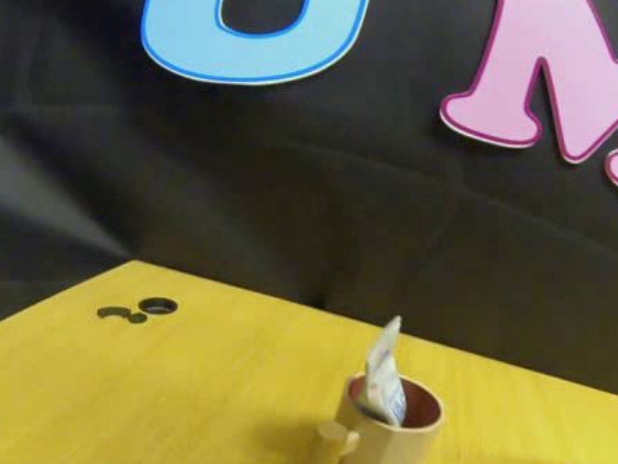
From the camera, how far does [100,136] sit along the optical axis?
59.8 cm

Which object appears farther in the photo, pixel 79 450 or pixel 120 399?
pixel 120 399

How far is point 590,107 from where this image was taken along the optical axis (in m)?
0.421

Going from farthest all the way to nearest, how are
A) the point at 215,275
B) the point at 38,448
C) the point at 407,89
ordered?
1. the point at 215,275
2. the point at 407,89
3. the point at 38,448

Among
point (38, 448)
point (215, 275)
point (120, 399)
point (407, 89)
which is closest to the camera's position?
point (38, 448)

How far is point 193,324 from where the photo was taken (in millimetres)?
516

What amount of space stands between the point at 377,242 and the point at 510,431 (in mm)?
306

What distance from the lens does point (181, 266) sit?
2.126 ft

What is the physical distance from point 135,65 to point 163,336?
0.418 metres

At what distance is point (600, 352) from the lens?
20.30 inches

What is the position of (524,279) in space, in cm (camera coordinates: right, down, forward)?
(27.3, 5.6, 51.8)

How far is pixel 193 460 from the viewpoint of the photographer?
11.41 inches

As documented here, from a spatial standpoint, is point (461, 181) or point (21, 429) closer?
point (21, 429)

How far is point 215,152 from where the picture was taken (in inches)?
22.53

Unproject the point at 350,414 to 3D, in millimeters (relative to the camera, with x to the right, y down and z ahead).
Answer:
(27, 132, 261)

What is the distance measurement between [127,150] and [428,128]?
0.403 metres

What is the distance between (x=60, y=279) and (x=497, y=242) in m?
0.661

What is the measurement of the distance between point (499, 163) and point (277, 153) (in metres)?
0.265

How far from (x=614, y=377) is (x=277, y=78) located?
66.0 cm

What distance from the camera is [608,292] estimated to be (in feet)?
1.591

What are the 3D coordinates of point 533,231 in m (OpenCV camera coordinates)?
(0.269, -0.015, 0.493)

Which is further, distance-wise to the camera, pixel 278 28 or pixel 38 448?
pixel 278 28

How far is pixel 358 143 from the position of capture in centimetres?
52.3
